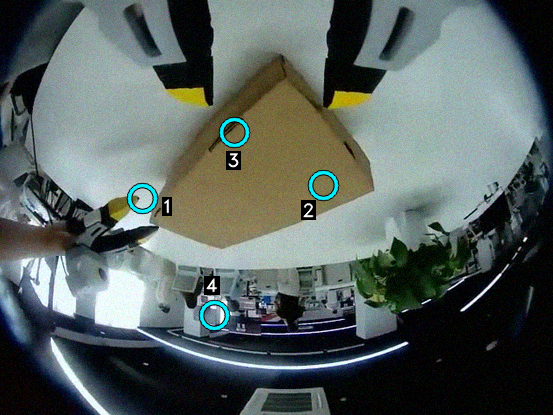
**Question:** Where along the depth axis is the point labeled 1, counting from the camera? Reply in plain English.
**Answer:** The range from the camera to the point labeled 1 is 373 mm.

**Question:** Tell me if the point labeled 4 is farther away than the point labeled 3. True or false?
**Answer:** True.

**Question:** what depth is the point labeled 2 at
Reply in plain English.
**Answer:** The range from the camera to the point labeled 2 is 166 mm.

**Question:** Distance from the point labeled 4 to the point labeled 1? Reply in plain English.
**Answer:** distance from the point labeled 1 to the point labeled 4 is roughly 3536 mm

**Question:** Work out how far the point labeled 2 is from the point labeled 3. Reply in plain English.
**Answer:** distance from the point labeled 2 to the point labeled 3 is roughly 94 mm

